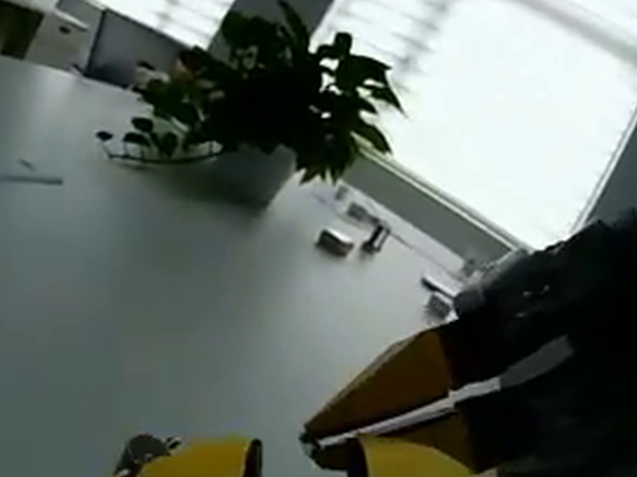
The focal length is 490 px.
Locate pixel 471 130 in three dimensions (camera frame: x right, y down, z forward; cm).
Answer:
(78.2, -54.3, 237.0)

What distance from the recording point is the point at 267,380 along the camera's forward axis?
0.400 meters

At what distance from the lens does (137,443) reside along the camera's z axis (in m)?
0.178

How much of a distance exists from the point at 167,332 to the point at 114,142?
1.653 ft

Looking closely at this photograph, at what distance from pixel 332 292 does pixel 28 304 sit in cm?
45.6

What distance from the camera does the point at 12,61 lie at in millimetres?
878

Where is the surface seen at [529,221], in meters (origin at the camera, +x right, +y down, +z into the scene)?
(1.050, -0.082, 2.282)

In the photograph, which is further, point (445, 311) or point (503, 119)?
point (503, 119)

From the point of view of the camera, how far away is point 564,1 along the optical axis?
7.009ft

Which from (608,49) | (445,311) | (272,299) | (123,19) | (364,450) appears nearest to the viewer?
(364,450)

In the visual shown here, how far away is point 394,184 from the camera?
2479 millimetres

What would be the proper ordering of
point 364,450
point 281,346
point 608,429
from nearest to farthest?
point 364,450
point 608,429
point 281,346

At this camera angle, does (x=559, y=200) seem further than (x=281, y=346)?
Yes

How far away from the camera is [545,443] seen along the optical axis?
138 mm

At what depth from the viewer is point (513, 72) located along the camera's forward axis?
227.2 cm

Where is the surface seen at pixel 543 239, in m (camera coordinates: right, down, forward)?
(1.120, 0.011, 2.262)

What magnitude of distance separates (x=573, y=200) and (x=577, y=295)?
2.369m

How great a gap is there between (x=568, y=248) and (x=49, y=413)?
0.879 ft

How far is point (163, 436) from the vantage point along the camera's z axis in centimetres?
27.2

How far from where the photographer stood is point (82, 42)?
2.811 meters

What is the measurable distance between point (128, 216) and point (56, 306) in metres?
0.232

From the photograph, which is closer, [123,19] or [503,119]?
[123,19]

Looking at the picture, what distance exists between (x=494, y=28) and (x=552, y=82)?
41.3cm
